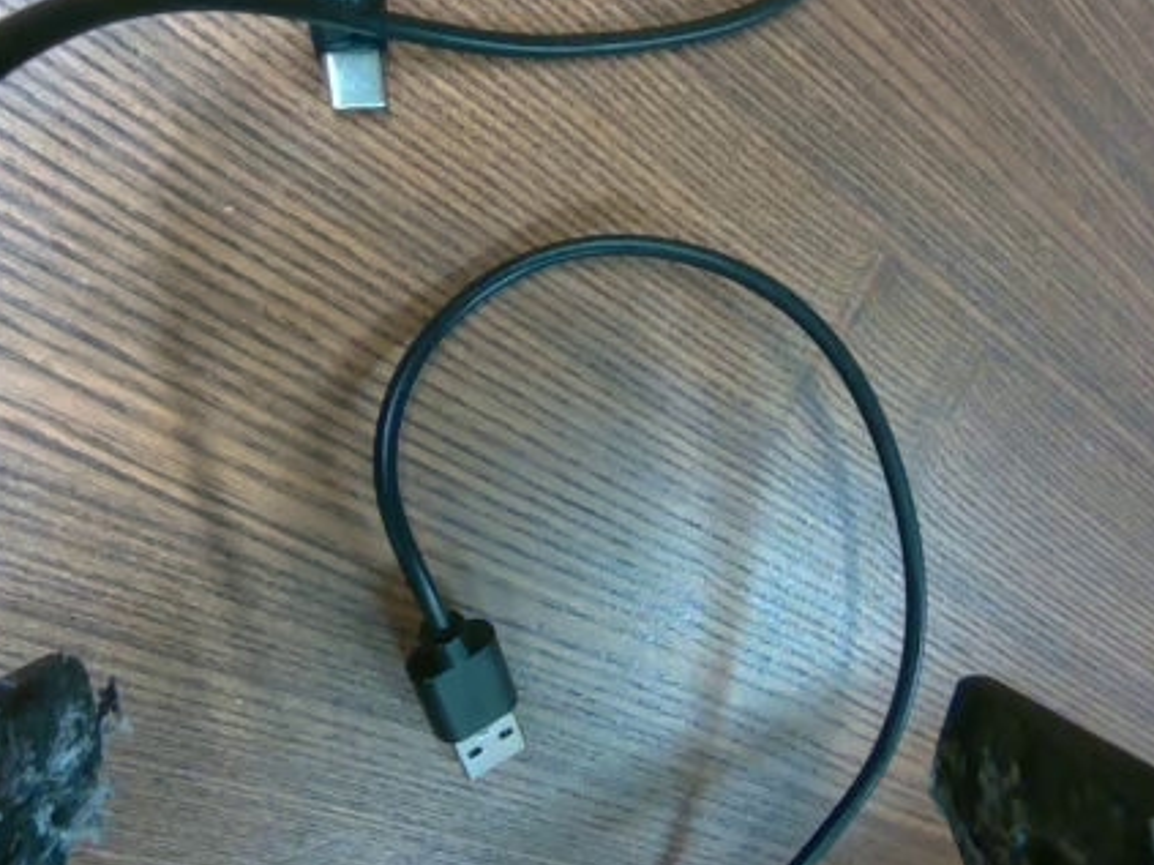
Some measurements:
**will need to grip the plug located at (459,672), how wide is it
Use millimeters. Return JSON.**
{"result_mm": 14}

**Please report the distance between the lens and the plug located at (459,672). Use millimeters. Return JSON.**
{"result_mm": 142}

